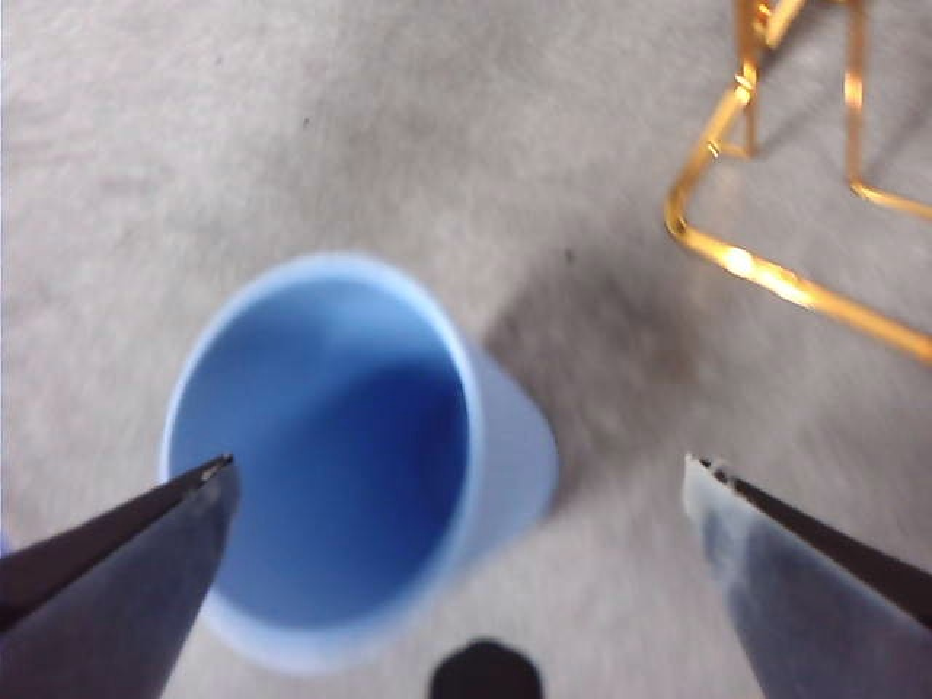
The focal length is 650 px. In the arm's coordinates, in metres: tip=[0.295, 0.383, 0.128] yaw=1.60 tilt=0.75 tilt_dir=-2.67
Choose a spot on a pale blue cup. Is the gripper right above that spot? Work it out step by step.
Pale blue cup: at (393, 455)
Spot straight below the gripper: (486, 505)
Offset right in the picture: about -0.065 m
Offset up in the picture: about 0.022 m
Picture right, in the arm's axes = (cos(yaw), sin(yaw)) = (cos(1.60), sin(1.60)) = (-0.029, 1.000)
Picture up, in the arm's axes = (-sin(yaw), cos(yaw)) = (-1.000, -0.029)
Move = offset right * picture right + offset up * picture up = -0.065 * (-0.029, 1.000) + 0.022 * (-1.000, -0.029) = (-0.020, -0.066) m
New position = tip + move = (0.295, 0.383) + (-0.020, -0.066) = (0.275, 0.317) m
Distance to move = sqrt((-0.020)^2 + (-0.066)^2) = 0.069 m
Lined up (within 0.02 m)? 0.069 >= 0.02, so no
